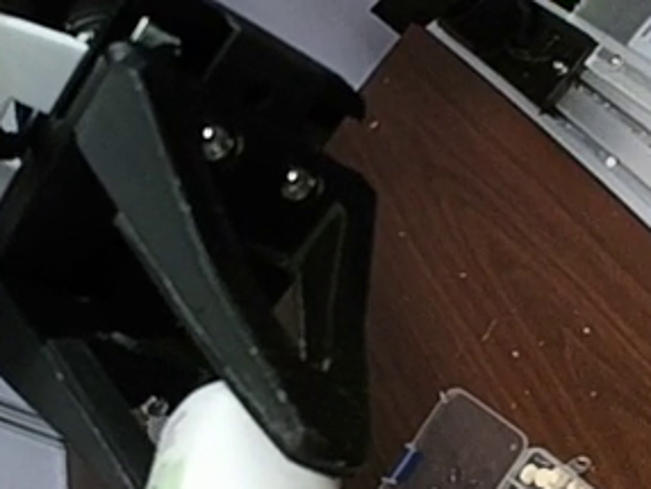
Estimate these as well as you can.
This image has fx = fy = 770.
Prompt: Which object lies further away from the lens, the spot at pixel <158, 351> or the spot at pixel <356, 148>?
Response: The more distant is the spot at pixel <356, 148>.

Prompt: Camera-to-spot at pixel <46, 365> range?
Response: Somewhere near 141 millimetres.

Prompt: Quick one: depth of the spot at pixel <547, 235>?
Response: 525 millimetres.

